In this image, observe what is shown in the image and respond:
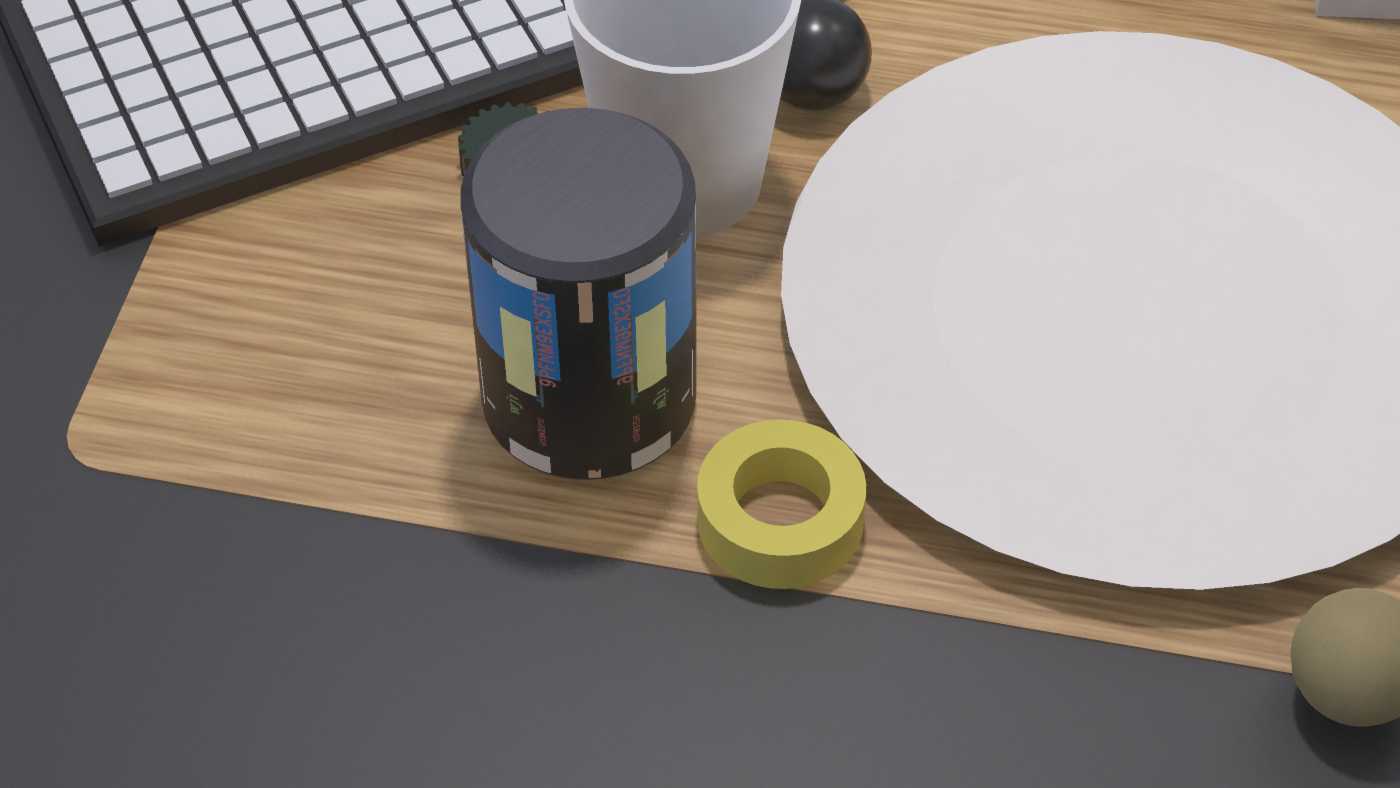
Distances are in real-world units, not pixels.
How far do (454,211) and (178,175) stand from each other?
0.101 meters

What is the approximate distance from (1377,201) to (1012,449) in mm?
178

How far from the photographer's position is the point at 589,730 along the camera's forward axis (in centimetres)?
82.3

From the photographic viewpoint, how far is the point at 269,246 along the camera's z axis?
94.9cm

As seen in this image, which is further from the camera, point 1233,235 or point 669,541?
point 1233,235

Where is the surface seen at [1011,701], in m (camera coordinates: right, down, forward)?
(0.099, 0.098, 0.829)

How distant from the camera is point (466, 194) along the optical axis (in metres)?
0.818

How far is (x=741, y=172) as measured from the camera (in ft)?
3.047

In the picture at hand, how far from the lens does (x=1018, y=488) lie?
2.844 ft

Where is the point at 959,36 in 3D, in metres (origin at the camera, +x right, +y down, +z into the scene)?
(0.101, -0.139, 1.016)

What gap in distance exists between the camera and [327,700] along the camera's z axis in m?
0.830

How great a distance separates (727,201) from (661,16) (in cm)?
7.2

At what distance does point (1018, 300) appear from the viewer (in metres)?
0.927

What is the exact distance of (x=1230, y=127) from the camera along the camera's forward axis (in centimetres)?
97.2

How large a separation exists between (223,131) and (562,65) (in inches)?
5.08

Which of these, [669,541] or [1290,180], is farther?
[1290,180]

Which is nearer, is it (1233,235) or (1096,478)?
(1096,478)
